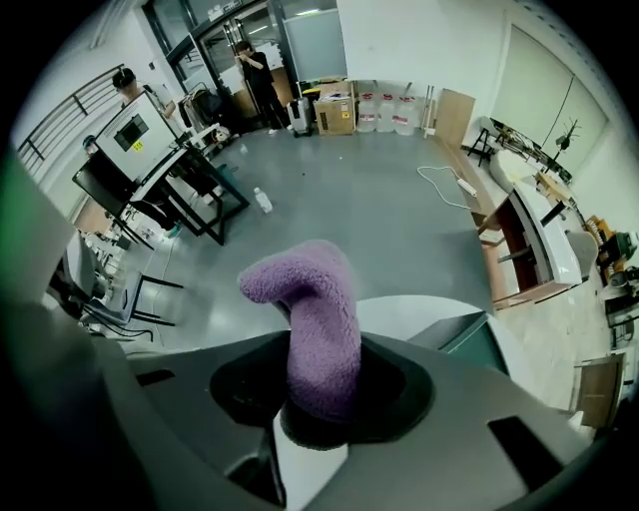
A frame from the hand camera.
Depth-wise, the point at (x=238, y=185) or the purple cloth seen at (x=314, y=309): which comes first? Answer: the purple cloth seen at (x=314, y=309)
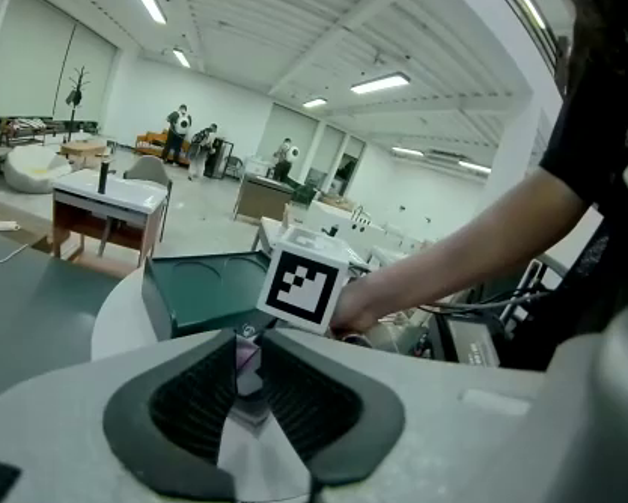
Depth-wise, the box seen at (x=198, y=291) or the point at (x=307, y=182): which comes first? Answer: the box seen at (x=198, y=291)
